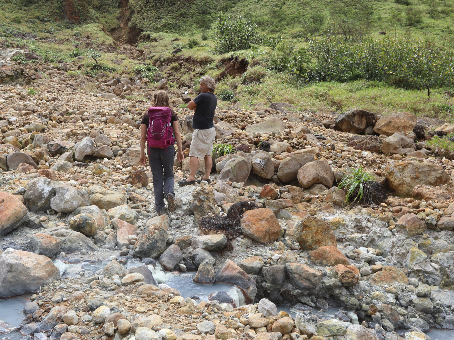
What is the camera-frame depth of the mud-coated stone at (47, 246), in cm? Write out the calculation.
Edge pixels: (29, 241), (60, 250)
Real size across the view: about 32.4 cm
Size in the image = sqrt((60 - 29)^2 + (250 - 241)^2) = 32 px
Focal length: about 380 px
Depth = focal length * real size / size in the image = 380 * 32.4 / 32 = 384.8 cm
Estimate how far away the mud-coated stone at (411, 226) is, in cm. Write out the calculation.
Edge pixels: (400, 217), (421, 233)
Real size across the view: about 30.7 cm
Size in the image = sqrt((421 - 400)^2 + (233 - 217)^2) = 26 px
Depth = focal length * real size / size in the image = 380 * 30.7 / 26 = 448.7 cm
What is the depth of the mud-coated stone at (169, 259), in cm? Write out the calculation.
Edge pixels: (180, 249), (162, 266)
Real size across the view: about 24.6 cm
Size in the image = sqrt((180 - 162)^2 + (266 - 249)^2) = 25 px
Depth = focal length * real size / size in the image = 380 * 24.6 / 25 = 373.9 cm
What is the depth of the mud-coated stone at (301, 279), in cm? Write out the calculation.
Edge pixels: (284, 265), (321, 280)
Real size across the view: about 35.4 cm
Size in the image = sqrt((321 - 284)^2 + (280 - 265)^2) = 40 px
Depth = focal length * real size / size in the image = 380 * 35.4 / 40 = 336.3 cm
